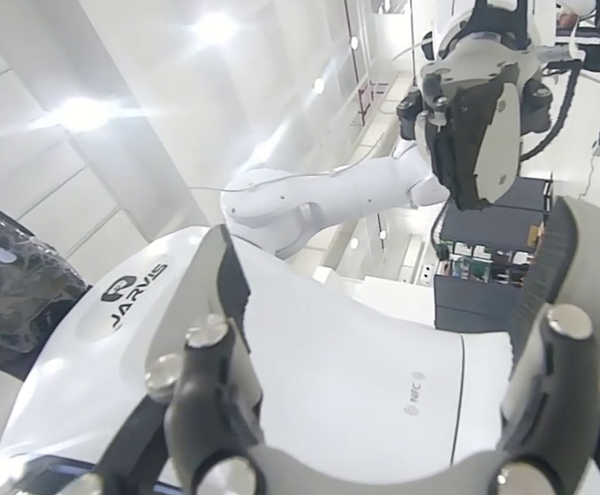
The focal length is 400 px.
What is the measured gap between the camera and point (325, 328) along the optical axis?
0.423 m

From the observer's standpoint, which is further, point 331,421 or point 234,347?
point 331,421

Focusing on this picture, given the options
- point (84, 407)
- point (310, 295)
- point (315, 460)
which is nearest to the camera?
point (315, 460)

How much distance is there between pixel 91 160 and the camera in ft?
14.589

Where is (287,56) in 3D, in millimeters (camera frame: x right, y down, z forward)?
(-136, -2904, 5853)

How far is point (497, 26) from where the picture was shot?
0.232 m

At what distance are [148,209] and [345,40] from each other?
15.120ft

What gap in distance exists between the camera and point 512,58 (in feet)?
0.679

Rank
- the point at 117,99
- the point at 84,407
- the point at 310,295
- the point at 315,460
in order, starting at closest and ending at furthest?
the point at 315,460, the point at 84,407, the point at 310,295, the point at 117,99

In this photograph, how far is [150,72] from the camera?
4.465 meters

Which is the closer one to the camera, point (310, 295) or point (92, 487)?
point (92, 487)

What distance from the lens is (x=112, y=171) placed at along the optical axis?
4615 mm

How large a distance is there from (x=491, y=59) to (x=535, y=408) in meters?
0.216

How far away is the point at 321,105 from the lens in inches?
265.38

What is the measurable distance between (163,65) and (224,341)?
16.746 ft

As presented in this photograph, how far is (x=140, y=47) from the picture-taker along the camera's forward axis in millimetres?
4332

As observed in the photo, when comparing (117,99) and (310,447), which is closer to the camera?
(310,447)

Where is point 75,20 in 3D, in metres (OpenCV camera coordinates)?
(-1.983, -2.106, 3.950)

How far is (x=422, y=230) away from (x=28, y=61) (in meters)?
5.111

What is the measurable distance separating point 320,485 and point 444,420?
31.9 centimetres

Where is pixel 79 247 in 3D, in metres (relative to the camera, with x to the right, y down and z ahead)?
(-2.138, -0.043, 4.548)

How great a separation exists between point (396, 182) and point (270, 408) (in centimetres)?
38.2

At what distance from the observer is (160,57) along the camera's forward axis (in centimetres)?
450.4
